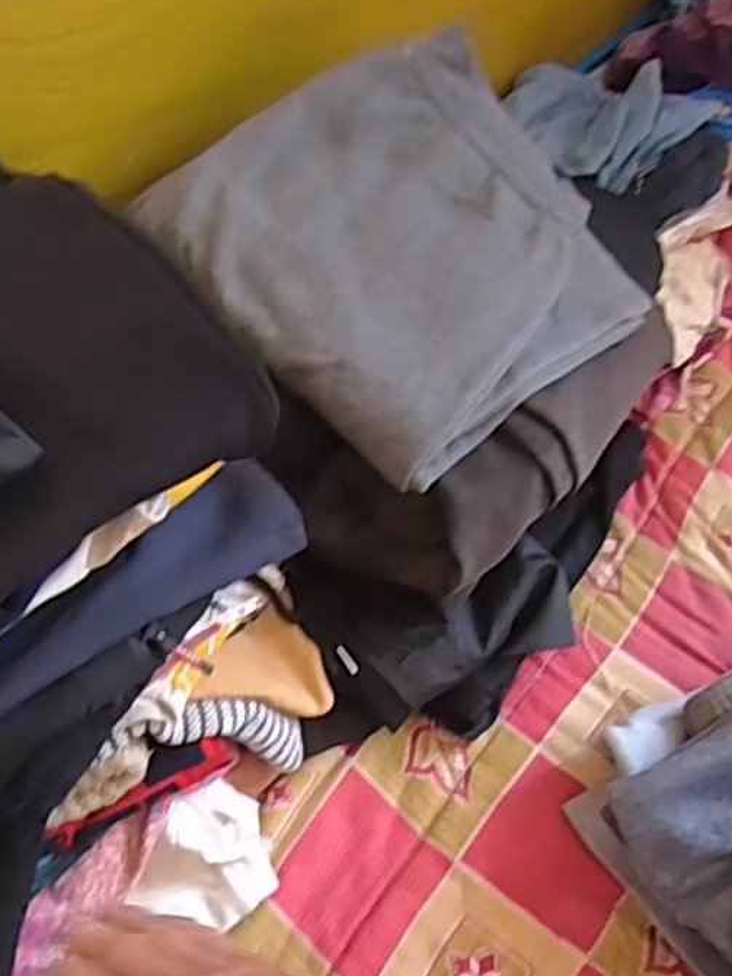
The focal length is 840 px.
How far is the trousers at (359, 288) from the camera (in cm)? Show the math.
Endpoints: (238, 124), (483, 443)
Actual size ≈ 24.8 cm
Size in the image = √((483 − 238)² + (443 − 124)²) = 402 px
Distance = focal length × actual size ÷ size in the image = 840 × 24.8 ÷ 402 = 51.8 cm
